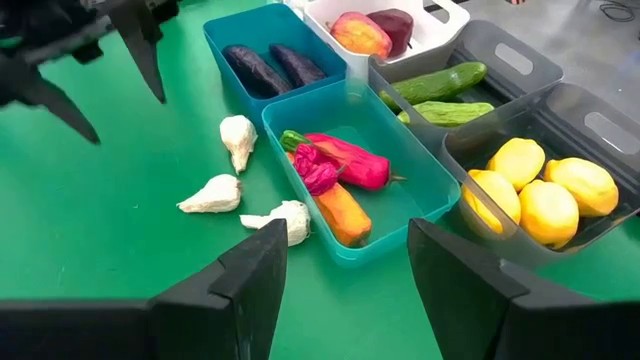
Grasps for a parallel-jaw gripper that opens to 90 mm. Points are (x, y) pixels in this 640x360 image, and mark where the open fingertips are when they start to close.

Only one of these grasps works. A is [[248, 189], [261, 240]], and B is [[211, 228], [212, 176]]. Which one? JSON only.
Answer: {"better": "B", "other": "finger_hits_object"}

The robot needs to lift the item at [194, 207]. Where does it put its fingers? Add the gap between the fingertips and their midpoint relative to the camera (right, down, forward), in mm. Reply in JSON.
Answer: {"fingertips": [[200, 186], [210, 226]], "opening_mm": 52, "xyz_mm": [-119, 27, 342]}

